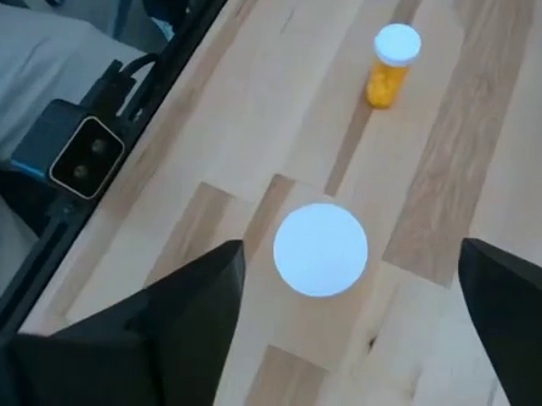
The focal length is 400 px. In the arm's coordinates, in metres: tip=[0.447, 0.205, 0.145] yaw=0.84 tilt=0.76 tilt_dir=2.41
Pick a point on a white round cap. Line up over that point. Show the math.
White round cap: pixel (321, 248)
Spot straight below the gripper: (341, 296)
Error right in the image: about -0.010 m
Error up in the image: about 0.022 m
Image right, in the arm's axes = (cos(yaw), sin(yaw)) = (cos(0.84), sin(0.84)) = (0.667, 0.745)
Image up, in the arm's axes = (-sin(yaw), cos(yaw)) = (-0.745, 0.667)
Move = error right * image right + error up * image up = -0.010 * (0.667, 0.745) + 0.022 * (-0.745, 0.667) = (-0.023, 0.007) m
New position = tip + move = (0.447, 0.205) + (-0.023, 0.007) = (0.424, 0.212) m
Distance to move = sqrt((-0.023)^2 + 0.007^2) = 0.024 m
Lined up to begin with (within 0.02 m)? 0.024 >= 0.02, so no
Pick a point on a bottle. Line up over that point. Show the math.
Bottle: pixel (397, 40)
Spot straight below the gripper: (341, 296)
Error right in the image: about 0.036 m
Error up in the image: about 0.145 m
Image right, in the arm's axes = (cos(yaw), sin(yaw)) = (cos(0.84), sin(0.84)) = (0.667, 0.745)
Image up, in the arm's axes = (-sin(yaw), cos(yaw)) = (-0.745, 0.667)
Move = error right * image right + error up * image up = 0.036 * (0.667, 0.745) + 0.145 * (-0.745, 0.667) = (-0.084, 0.124) m
New position = tip + move = (0.447, 0.205) + (-0.084, 0.124) = (0.363, 0.329) m
Distance to move = sqrt((-0.084)^2 + 0.124^2) = 0.150 m
Lined up to begin with (within 0.02 m)? 0.150 >= 0.02, so no
